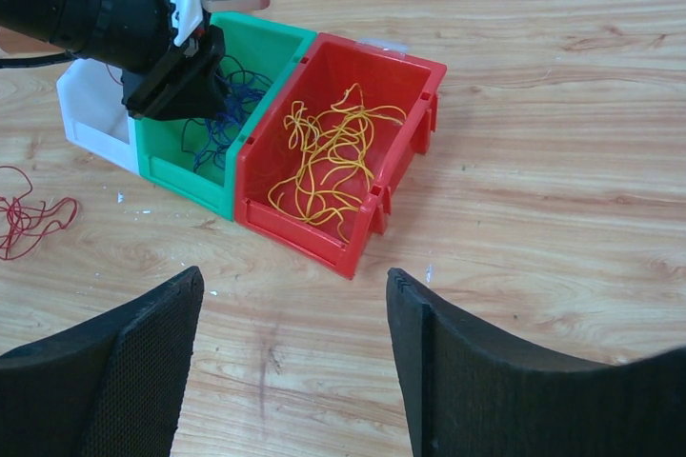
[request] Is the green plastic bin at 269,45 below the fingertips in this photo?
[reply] no
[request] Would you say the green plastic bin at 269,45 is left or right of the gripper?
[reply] left
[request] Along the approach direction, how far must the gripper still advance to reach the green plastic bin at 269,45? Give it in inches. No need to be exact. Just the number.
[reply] 12
